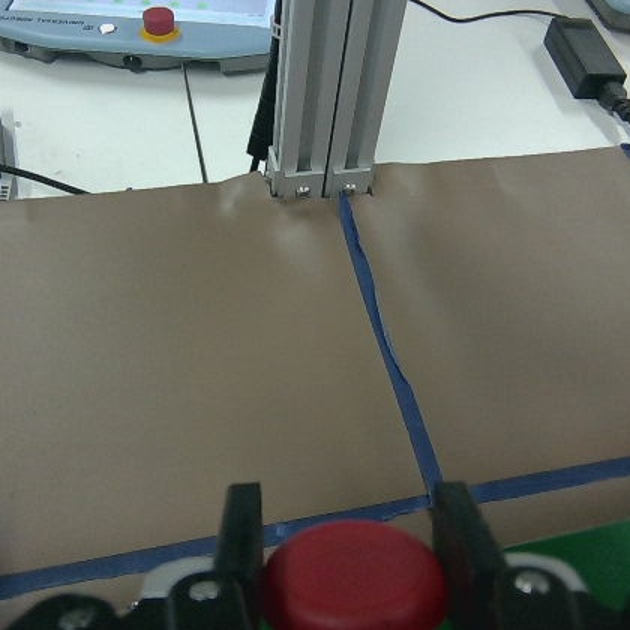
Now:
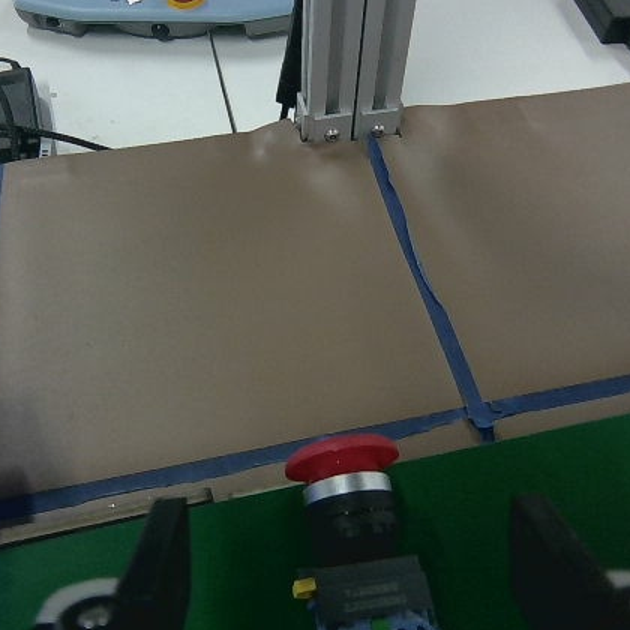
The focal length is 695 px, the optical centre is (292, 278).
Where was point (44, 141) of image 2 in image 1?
[4, 176]
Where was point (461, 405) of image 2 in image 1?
[424, 492]
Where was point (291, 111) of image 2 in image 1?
[262, 164]
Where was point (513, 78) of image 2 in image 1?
[487, 131]
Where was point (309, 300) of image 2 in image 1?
[272, 371]
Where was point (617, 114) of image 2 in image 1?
[589, 182]
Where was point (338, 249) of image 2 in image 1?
[303, 316]
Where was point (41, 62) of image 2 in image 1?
[6, 88]
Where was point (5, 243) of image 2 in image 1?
out of view
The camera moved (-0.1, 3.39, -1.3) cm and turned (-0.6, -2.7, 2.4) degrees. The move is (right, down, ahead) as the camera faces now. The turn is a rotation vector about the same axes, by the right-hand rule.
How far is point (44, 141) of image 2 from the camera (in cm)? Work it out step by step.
In image 1: (4, 176)
Lens distortion: small
With the camera's turn undone = (4, 176) rotated by (0.6, 2.7, -2.4) degrees = (37, 182)
Shift in y = 182 - 141 = 41 px
Pixels from centre = 182 - 278 = -96 px
Depth = (focal length · move down - pixels from centre · move ahead) / shift = (695 · 3.39 - (-96) · (-1.3)) / 41 = (2356.05 - 124.8) / 41 = 2231.25 / 41 = 54.4 cm
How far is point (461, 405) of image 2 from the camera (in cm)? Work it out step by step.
In image 1: (424, 492)
Lens distortion: small
With the camera's turn undone = (424, 492) rotated by (0.6, 2.7, -2.4) degrees = (467, 480)
Shift in y = 480 - 405 = 75 px
Pixels from centre = 480 - 278 = 202 px
Depth = (focal length · move down - pixels from centre · move ahead) / shift = (695 · 3.39 - 202 · (-1.3)) / 75 = (2356.05 - (-262.6)) / 75 = 2618.65 / 75 = 34.9 cm
